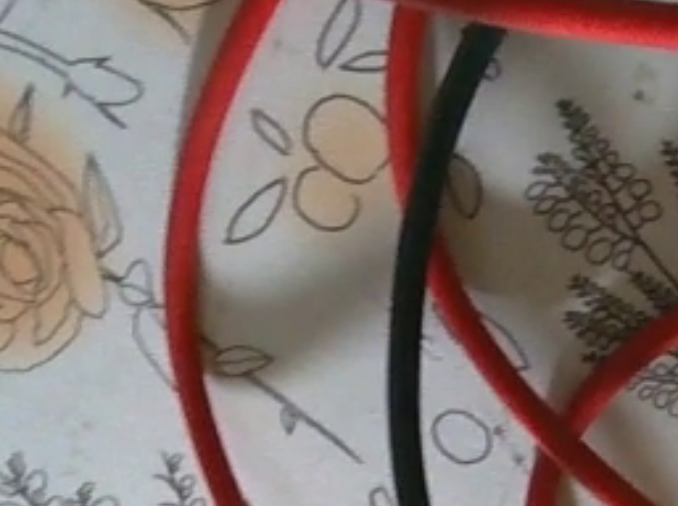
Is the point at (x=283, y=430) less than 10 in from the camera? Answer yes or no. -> yes
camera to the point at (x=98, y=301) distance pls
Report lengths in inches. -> approximately 4.4 in
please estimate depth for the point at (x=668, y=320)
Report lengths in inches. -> approximately 3.8 in
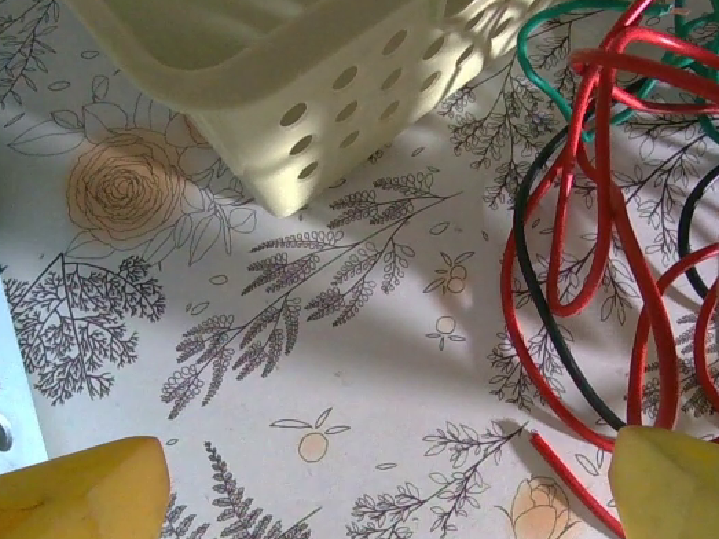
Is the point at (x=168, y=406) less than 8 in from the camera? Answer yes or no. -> yes
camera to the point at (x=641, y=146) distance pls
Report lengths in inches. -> approximately 6.8 in
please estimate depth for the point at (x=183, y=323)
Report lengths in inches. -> approximately 6.5 in
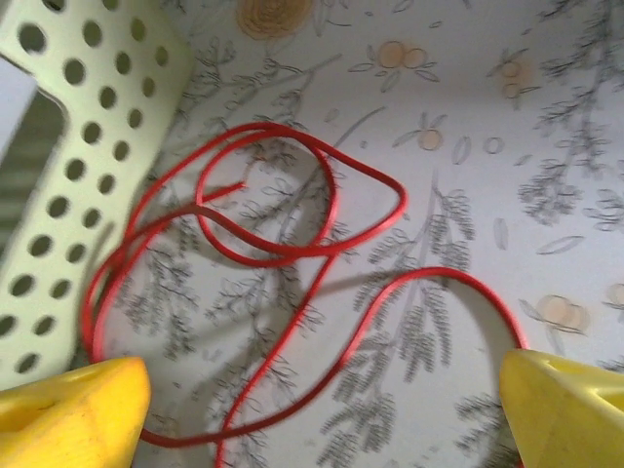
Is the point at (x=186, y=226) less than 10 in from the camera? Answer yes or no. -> yes
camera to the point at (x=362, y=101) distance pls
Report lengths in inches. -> approximately 6.2 in
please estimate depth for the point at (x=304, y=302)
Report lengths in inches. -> approximately 5.7 in
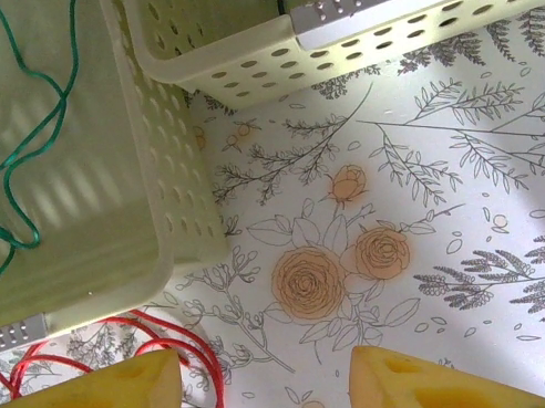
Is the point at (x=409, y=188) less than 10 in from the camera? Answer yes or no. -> yes
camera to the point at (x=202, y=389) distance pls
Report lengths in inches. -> approximately 9.4 in
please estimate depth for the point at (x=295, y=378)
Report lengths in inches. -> approximately 8.8 in
